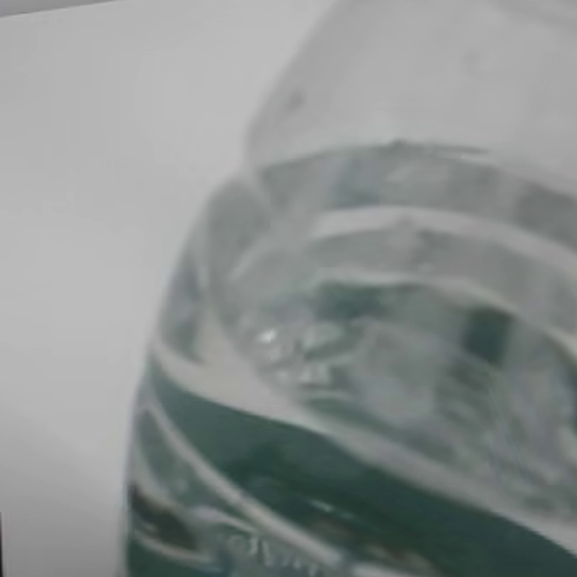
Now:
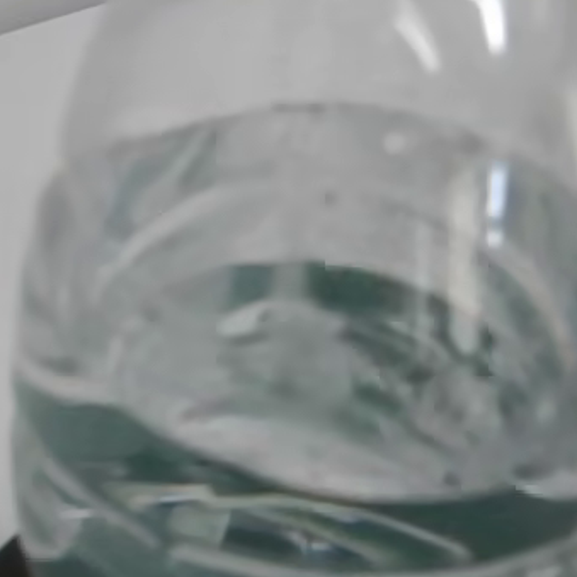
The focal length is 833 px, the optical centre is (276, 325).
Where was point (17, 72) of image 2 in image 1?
[75, 47]
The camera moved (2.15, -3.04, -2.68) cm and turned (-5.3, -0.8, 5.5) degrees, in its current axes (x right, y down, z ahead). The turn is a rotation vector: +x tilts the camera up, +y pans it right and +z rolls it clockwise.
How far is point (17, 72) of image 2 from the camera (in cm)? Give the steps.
In image 1: (75, 47)
Lens distortion: small
Corrected for the turn = (75, 47) rotated by (5.3, 0.8, -5.5) degrees = (50, -19)
Shift in y = -19 − 72 = -91 px
Pixels from centre = -19 − 325 = -344 px
Depth = (focal length × move down − pixels from centre × move ahead) / shift = (833 × (-3.04) − (-344) × (-2.68)) / (-91) = (-2532.32 − 921.92) / (-91) = -3454.24 / (-91) = 38.0 cm
